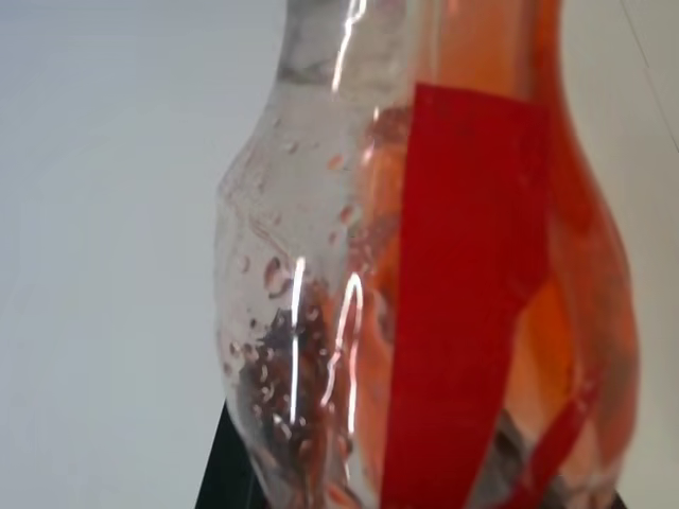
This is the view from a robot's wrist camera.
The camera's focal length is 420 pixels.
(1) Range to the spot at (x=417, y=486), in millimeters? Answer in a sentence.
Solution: Seen from the camera, the spot at (x=417, y=486) lies at a depth of 60mm.
